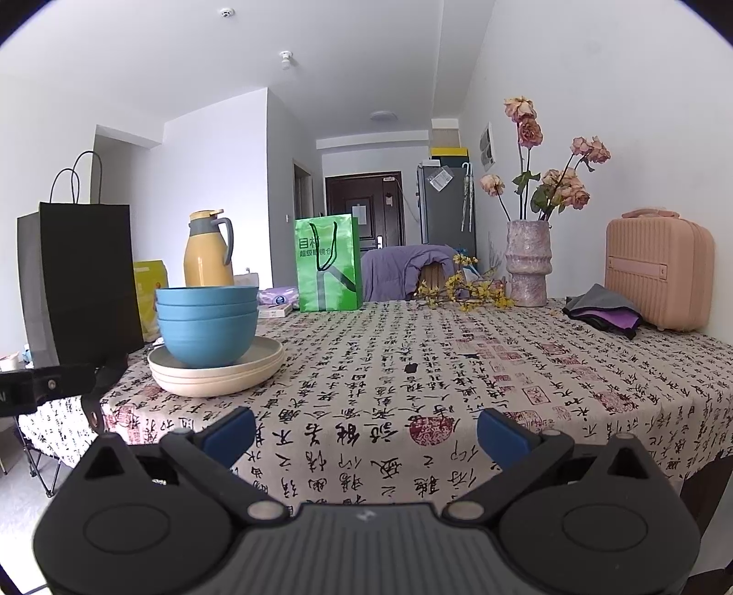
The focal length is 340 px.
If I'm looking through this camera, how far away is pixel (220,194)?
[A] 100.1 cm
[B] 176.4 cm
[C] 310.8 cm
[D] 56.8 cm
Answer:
[C] 310.8 cm
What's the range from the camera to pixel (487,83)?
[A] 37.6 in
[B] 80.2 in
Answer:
[B] 80.2 in
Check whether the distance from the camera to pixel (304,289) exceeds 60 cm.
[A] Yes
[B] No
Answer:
[A] Yes
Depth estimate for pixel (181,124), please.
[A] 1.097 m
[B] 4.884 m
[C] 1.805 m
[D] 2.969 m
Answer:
[D] 2.969 m
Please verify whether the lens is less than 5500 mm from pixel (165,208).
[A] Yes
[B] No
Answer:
[A] Yes
